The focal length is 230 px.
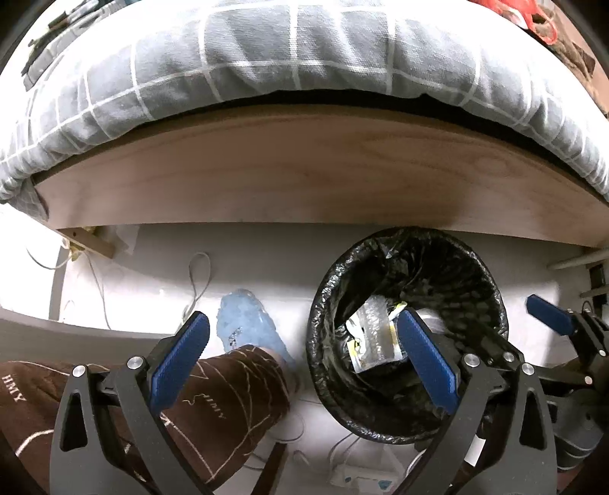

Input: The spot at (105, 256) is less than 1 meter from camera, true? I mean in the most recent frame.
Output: yes
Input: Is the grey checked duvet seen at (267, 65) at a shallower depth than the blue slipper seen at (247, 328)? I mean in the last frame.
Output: yes
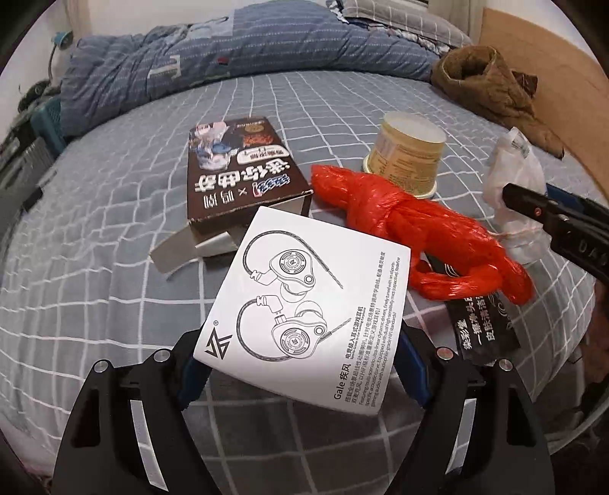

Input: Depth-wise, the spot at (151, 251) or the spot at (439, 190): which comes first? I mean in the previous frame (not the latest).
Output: the spot at (439, 190)
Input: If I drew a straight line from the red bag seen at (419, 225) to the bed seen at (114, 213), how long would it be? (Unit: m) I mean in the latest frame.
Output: 0.310 meters
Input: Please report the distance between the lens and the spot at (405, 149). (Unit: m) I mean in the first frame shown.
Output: 0.155 meters
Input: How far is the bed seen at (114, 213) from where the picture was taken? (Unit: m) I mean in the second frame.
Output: 0.214 meters
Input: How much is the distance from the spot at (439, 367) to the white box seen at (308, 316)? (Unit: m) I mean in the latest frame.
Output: 0.051 meters
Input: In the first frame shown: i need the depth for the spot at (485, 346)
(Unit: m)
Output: 0.236 meters
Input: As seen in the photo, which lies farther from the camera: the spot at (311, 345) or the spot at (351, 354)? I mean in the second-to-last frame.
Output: the spot at (351, 354)
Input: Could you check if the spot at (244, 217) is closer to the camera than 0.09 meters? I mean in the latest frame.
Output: no
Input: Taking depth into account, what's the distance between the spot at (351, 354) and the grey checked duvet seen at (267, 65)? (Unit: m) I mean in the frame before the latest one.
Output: 0.480 meters
